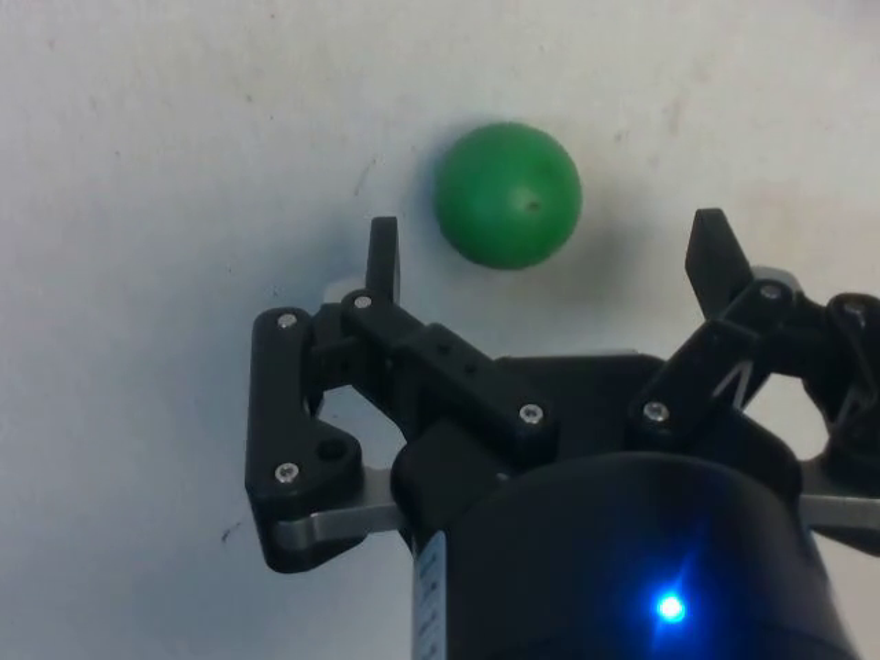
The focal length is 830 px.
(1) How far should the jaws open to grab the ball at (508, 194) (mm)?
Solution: 43 mm
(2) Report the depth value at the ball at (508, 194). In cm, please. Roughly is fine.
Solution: 23 cm
